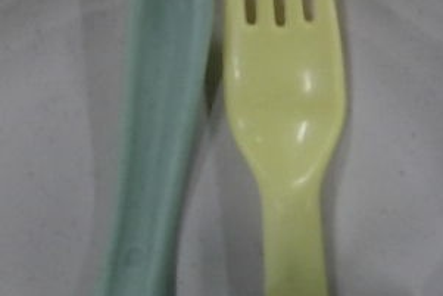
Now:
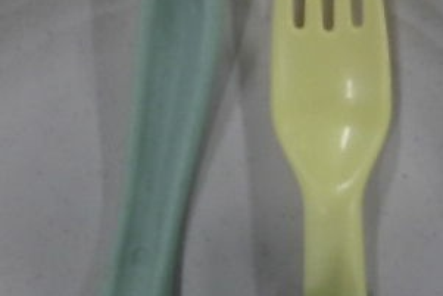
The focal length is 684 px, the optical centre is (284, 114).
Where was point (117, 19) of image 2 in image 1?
[106, 17]
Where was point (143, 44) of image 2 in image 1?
[133, 42]
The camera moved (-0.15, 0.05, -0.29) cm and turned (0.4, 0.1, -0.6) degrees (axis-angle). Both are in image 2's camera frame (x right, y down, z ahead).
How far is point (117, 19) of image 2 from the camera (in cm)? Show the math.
Same point in image 1: (106, 17)
Lens distortion: small
With the camera's turn undone = (106, 17) rotated by (-0.4, -0.1, 0.6) degrees = (106, 20)
Disparity in x = 106 - 117 = -11 px
Pixels from centre = 106 - 284 = -178 px
Depth = (focal length * move right - pixels from centre * move ahead) / disparity = (684 * (-0.15) - (-178) * (-0.29)) / (-11) = (-102.6 - 51.62) / (-11) = -154.22 / (-11) = 14.0 cm
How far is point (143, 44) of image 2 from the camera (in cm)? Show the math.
Same point in image 1: (133, 42)
Lens distortion: small
With the camera's turn undone = (133, 42) rotated by (-0.4, -0.1, 0.6) degrees = (133, 45)
Disparity in x = 133 - 143 = -10 px
Pixels from centre = 133 - 284 = -151 px
Depth = (focal length * move right - pixels from centre * move ahead) / disparity = (684 * (-0.15) - (-151) * (-0.29)) / (-10) = (-102.6 - 43.79) / (-10) = -146.39 / (-10) = 14.6 cm
